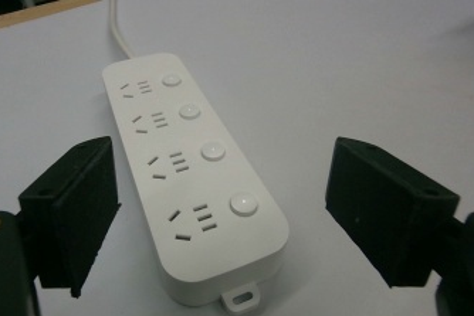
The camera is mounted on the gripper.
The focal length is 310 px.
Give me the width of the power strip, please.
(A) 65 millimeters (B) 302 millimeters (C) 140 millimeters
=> (A) 65 millimeters
